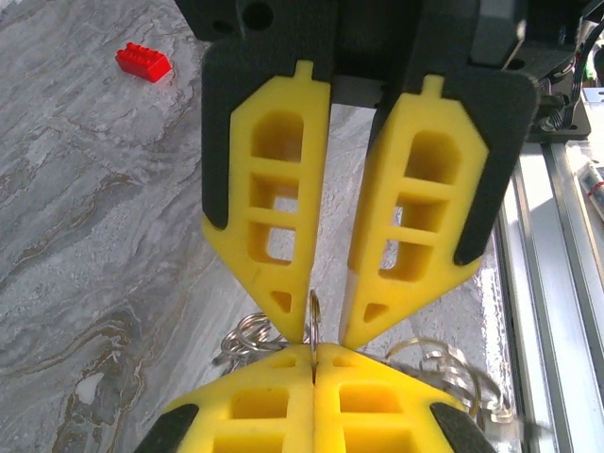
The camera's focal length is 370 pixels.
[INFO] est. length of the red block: 6.8 cm
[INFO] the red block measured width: 3.6 cm
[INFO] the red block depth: 44.1 cm
